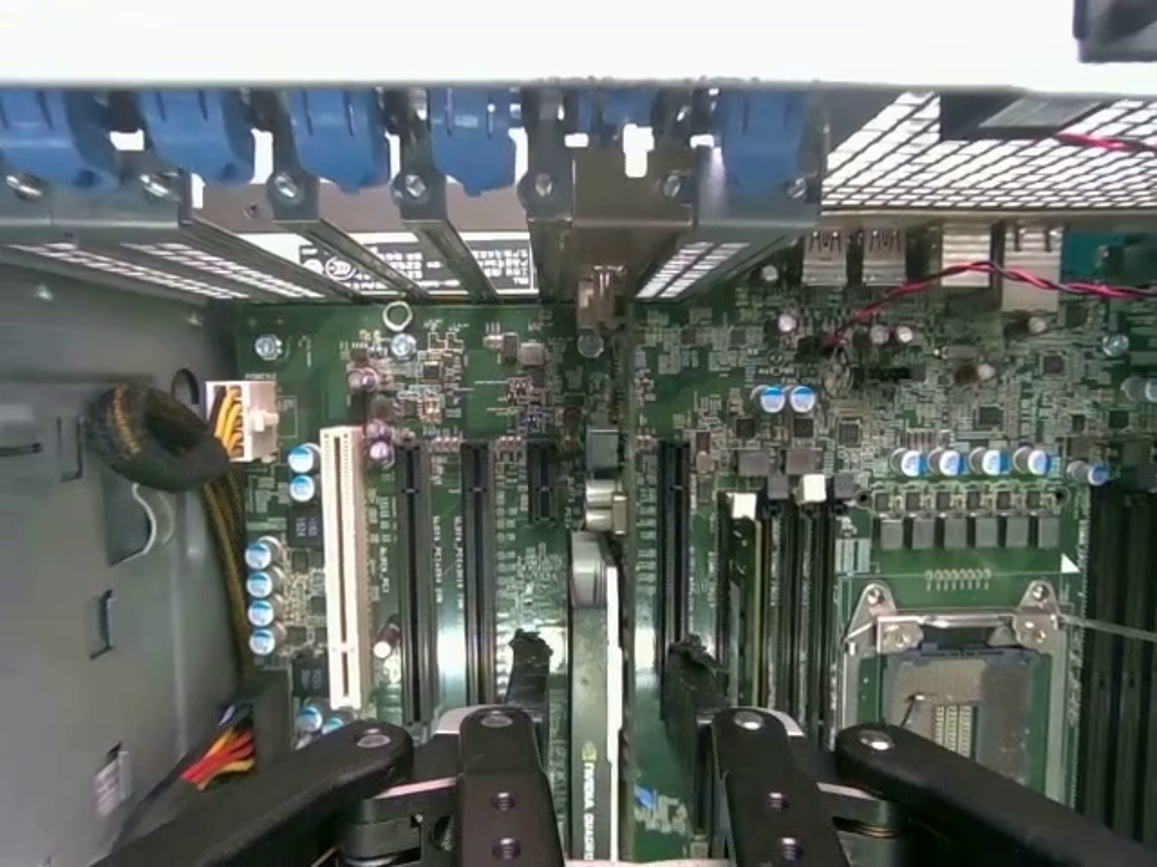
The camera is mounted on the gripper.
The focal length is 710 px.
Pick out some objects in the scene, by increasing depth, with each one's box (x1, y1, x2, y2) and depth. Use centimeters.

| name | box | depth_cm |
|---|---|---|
| blue plastic clip | [0, 89, 119, 191] | 9.8 |
| blue plastic clip | [286, 90, 390, 193] | 9.9 |
| blue plastic clip | [137, 90, 255, 186] | 9.9 |
| blue plastic clip | [428, 89, 515, 195] | 10.1 |
| blue plastic clip | [712, 90, 806, 195] | 10.1 |
| white PCI slot | [320, 426, 372, 710] | 21.4 |
| blue silver capacitor | [287, 443, 322, 475] | 21.7 |
| blue silver capacitor | [289, 475, 318, 504] | 21.7 |
| blue silver capacitor | [246, 567, 284, 600] | 21.8 |
| blue silver capacitor | [244, 536, 284, 571] | 21.8 |
| blue silver capacitor | [248, 623, 286, 657] | 21.9 |
| blue silver capacitor | [788, 385, 817, 414] | 21.9 |
| blue silver capacitor | [752, 385, 788, 415] | 22.1 |
| black RAM slot | [526, 441, 559, 524] | 22.3 |
| green motherboard | [239, 271, 1157, 860] | 22.5 |
| black RAM slot | [656, 441, 691, 676] | 22.5 |
| black RAM slot | [461, 443, 497, 704] | 22.5 |
| black RAM slot | [396, 444, 439, 724] | 22.7 |
| blue silver capacitor | [1067, 461, 1110, 486] | 22.9 |
| black expansion slot | [1077, 484, 1157, 845] | 23.7 |

